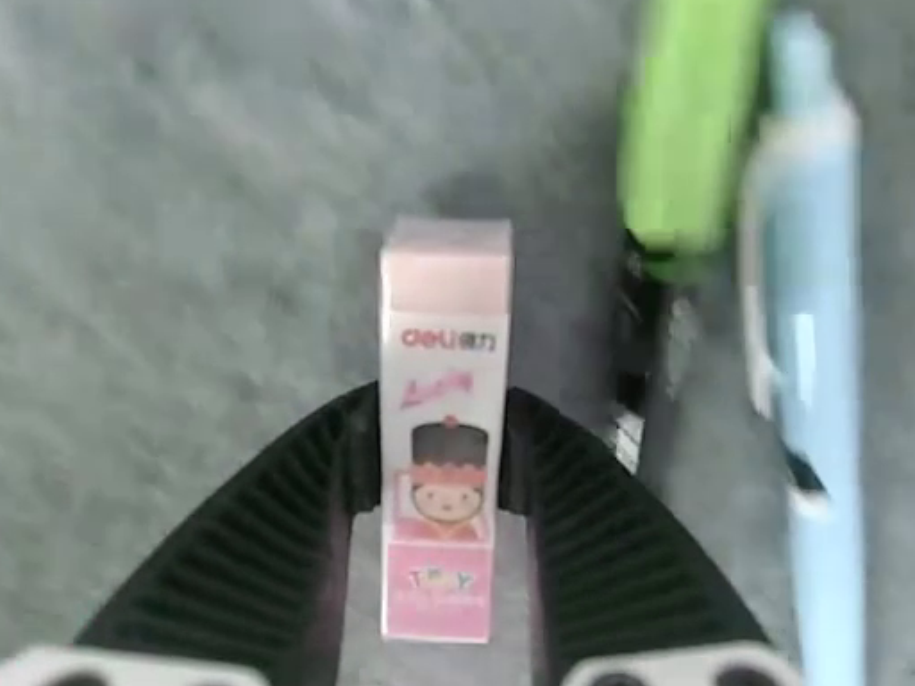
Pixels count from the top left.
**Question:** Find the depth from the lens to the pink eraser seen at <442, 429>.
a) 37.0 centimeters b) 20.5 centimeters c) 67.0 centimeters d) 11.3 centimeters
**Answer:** d

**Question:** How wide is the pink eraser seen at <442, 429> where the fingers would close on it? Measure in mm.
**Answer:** 17 millimeters

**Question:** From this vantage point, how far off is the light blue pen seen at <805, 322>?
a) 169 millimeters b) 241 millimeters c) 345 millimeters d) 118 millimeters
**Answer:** d

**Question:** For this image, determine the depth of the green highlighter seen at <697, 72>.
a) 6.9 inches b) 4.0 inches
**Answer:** b

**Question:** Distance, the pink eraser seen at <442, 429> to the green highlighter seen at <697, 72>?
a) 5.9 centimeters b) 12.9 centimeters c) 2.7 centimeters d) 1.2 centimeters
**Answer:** a

